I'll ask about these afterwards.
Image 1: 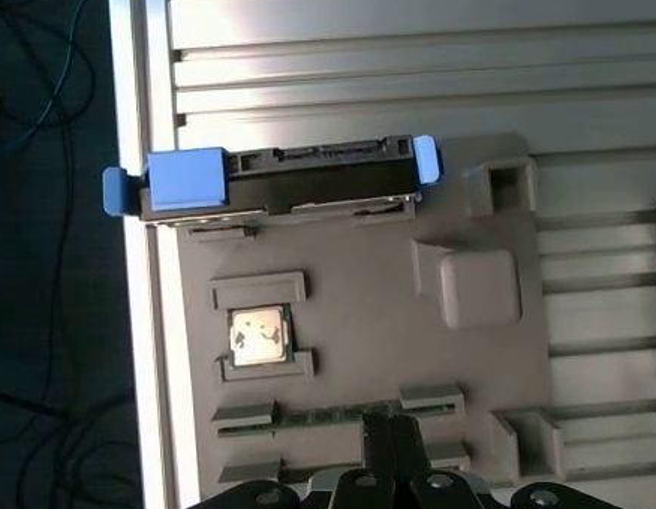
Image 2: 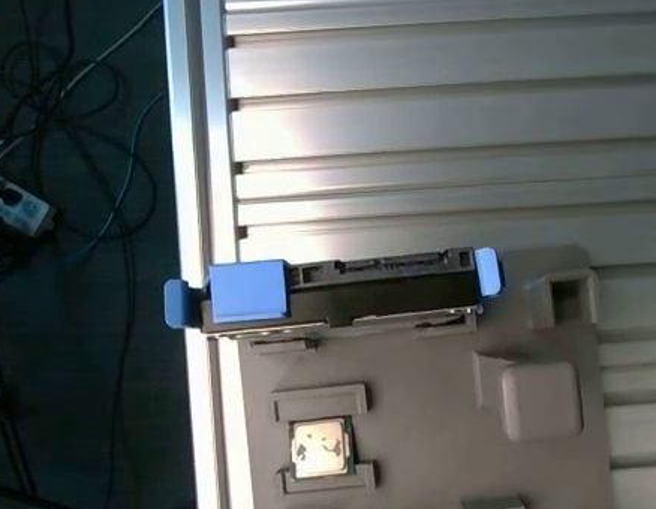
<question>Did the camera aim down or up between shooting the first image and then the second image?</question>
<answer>up</answer>
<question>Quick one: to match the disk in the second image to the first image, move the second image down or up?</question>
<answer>up</answer>
